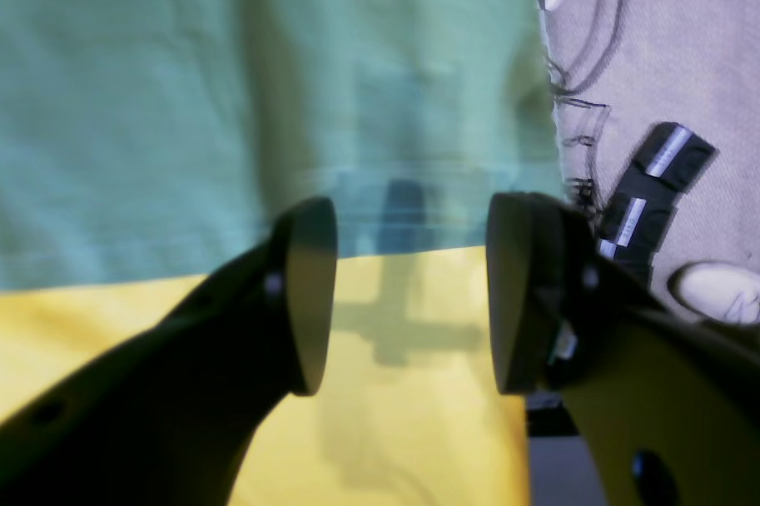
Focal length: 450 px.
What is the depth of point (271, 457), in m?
0.221
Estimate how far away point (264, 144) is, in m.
0.170
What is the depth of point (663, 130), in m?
0.862
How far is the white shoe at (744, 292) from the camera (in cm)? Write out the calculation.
Actual size ≈ 11.9 cm
Endpoints: (731, 325), (753, 272)
Size in the image = √((753 − 731)² + (325 − 272)²) = 57 px
Distance = focal length × actual size ÷ size in the image = 450 × 11.9 ÷ 57 = 93.9 cm
